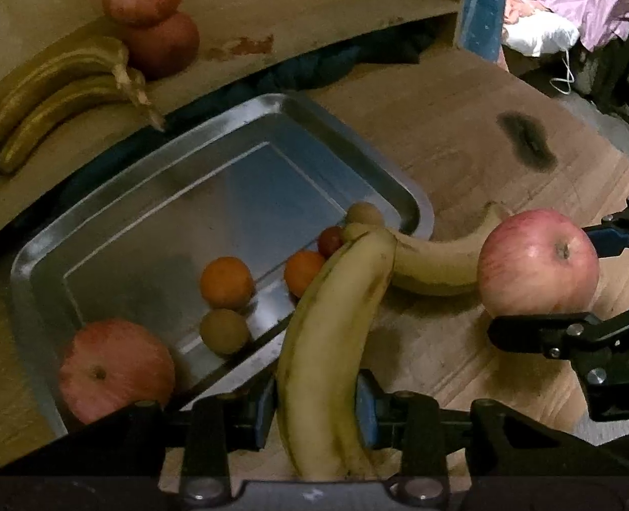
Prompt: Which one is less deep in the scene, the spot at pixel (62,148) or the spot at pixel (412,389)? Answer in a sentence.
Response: The nearer to the camera, of the spot at pixel (62,148) and the spot at pixel (412,389), is the spot at pixel (412,389).

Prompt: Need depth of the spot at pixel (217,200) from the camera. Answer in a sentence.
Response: From the lens, the spot at pixel (217,200) is about 272 mm away.

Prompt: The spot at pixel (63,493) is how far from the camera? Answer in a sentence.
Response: Looking through the camera, the spot at pixel (63,493) is about 45 mm away.

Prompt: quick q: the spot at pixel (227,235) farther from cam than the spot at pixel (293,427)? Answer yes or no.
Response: yes

